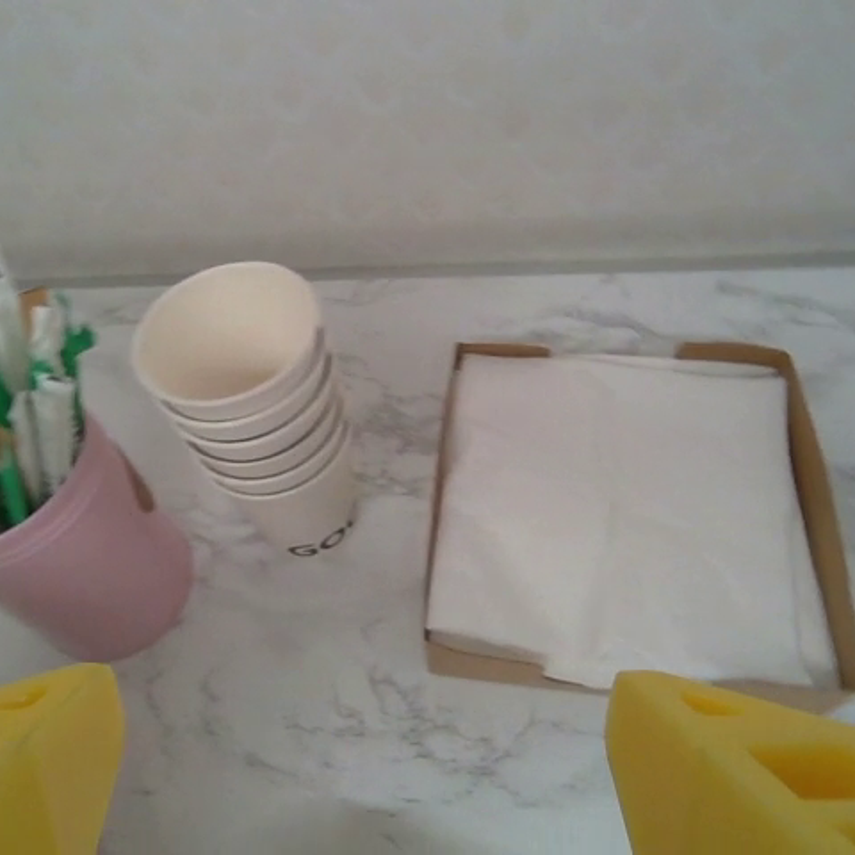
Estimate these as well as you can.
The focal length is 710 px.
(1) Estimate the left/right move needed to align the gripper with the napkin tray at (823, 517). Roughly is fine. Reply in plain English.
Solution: Relative to the jaws, the side-to-side position of the napkin tray at (823, 517) is 247 mm to the right.
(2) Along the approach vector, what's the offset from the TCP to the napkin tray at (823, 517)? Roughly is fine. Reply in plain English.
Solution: The axial distance from the jaws to the napkin tray at (823, 517) is 252 mm.
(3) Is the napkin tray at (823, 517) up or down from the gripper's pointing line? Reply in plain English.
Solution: To aim directly at the napkin tray at (823, 517), the end effector must shift, in its own frame, down.
